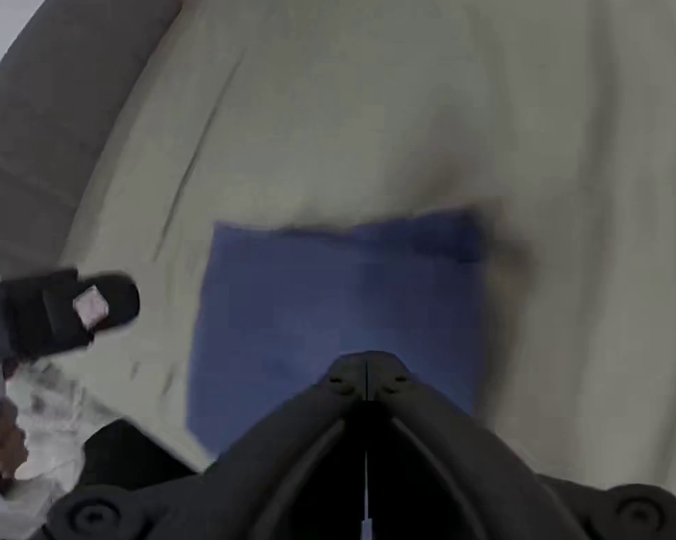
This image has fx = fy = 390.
**Question:** From the camera, how far is point [514, 7]?
A) 446 mm
B) 268 mm
**Answer:** B) 268 mm

**Question:** From where this photo was taken, how far away is point [591, 205]?
A) 462 mm
B) 703 mm
C) 304 mm
D) 200 mm
**Answer:** D) 200 mm

**Question:** Point [157, 16] is further than point [102, 17] by how much?
A) 64 mm
B) 137 mm
**Answer:** B) 137 mm

**Question:** How much distance separates the camera from point [322, 104]?
A) 197 mm
B) 374 mm
C) 103 mm
D) 713 mm
**Answer:** B) 374 mm

**Question:** What's the camera's distance to point [149, 368]?
A) 780 mm
B) 416 mm
**Answer:** B) 416 mm

